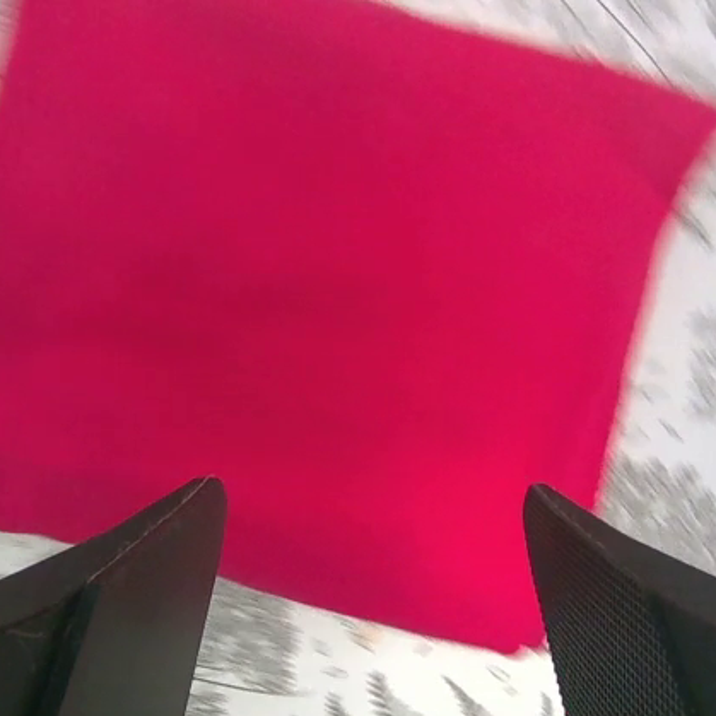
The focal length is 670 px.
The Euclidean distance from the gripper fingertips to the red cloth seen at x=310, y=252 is 12.5 cm.
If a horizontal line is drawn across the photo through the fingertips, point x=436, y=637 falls below it.
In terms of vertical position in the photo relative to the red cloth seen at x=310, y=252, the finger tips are further down.
